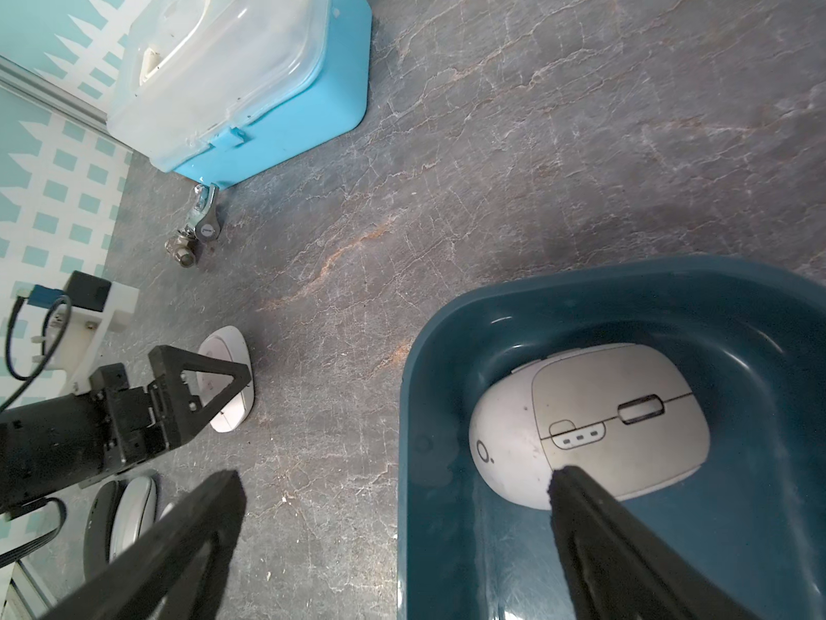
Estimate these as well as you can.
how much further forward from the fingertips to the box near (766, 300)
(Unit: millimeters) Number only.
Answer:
43
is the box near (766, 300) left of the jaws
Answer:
no
